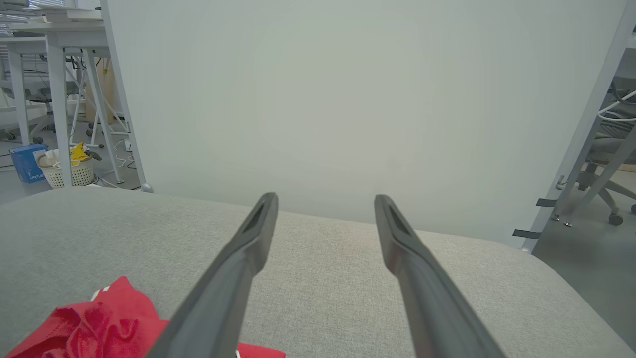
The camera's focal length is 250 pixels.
Determine whether the surface at (311,224) or the surface at (348,151) is closer to the camera. -> The surface at (311,224), it seems.
At which pixel can you see the garment, and how far away, in cm? -> (94,325), 20.2 cm
